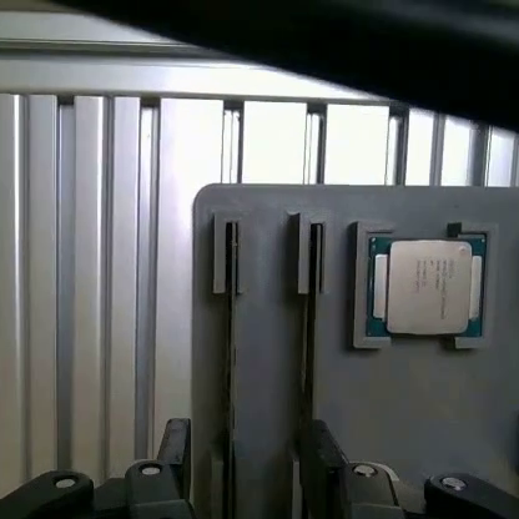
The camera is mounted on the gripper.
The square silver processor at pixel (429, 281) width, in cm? 3.7 centimeters
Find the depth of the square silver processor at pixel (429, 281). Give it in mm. 219 millimeters
